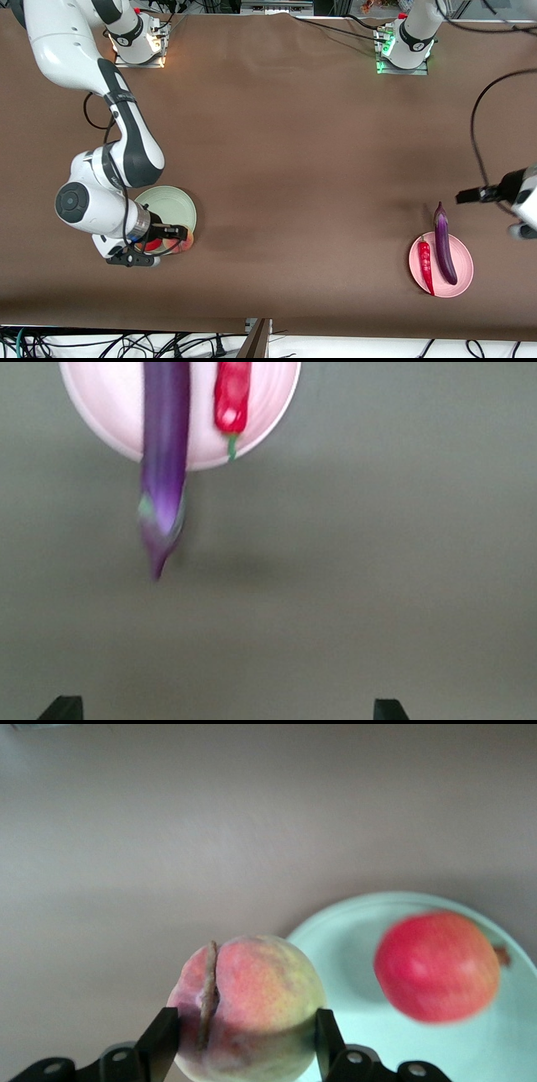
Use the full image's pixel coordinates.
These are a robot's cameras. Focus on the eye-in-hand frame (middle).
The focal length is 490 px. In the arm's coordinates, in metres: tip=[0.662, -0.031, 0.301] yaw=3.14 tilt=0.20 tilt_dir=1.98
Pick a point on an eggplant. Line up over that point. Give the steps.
Eggplant: pixel (164, 391)
Spot straight below the gripper: (223, 502)
Error right in the picture ≈ -0.042 m
Error up in the picture ≈ 0.102 m
Picture right, in the arm's axes = (cos(yaw), sin(yaw)) = (cos(3.14), sin(3.14)) = (-1.000, 0.002)
Picture up, in the arm's axes = (-sin(yaw), cos(yaw)) = (-0.002, -1.000)
Move = error right × picture right + error up × picture up = -0.042 × (-1.000, 0.002) + 0.102 × (-0.002, -1.000) = (0.042, -0.102) m
Target = tip + move = (0.662, -0.031) + (0.042, -0.102) = (0.704, -0.133) m
Length of the move = √(0.042² + (-0.102)²) = 0.110 m
Lined up before the move (within 0.02 m)? 0.110 ≥ 0.02, so no
